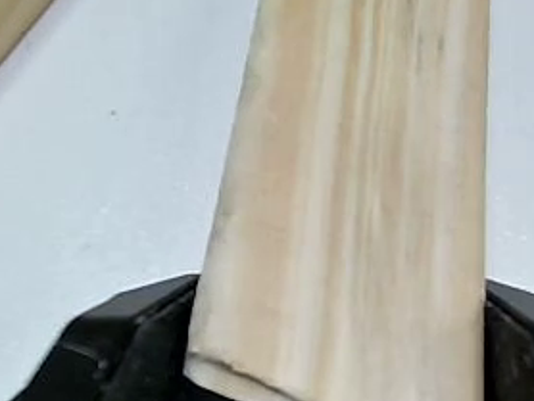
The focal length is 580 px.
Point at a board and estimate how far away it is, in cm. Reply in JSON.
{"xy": [339, 292], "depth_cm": 8.1}
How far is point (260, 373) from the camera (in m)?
0.074
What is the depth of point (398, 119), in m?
0.094
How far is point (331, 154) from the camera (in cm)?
9.0
